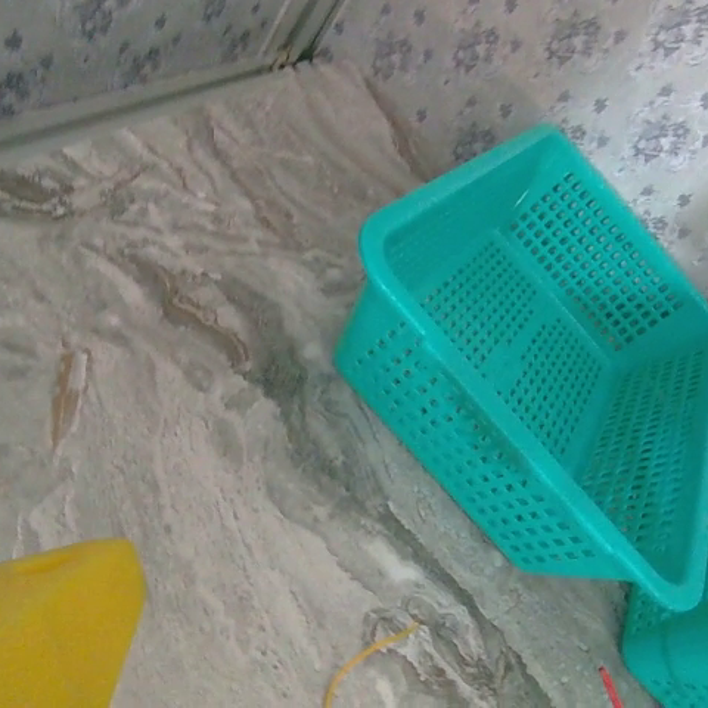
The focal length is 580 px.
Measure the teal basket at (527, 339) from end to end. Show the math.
True size ~ 26.0 cm
Opposite edges: (403, 198), (706, 540)
Apparent size = sqrt((706 - 403)**2 + (540 - 198)**2) = 457 px
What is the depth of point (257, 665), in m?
0.255
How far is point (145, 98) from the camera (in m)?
0.395
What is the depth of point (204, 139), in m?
0.397
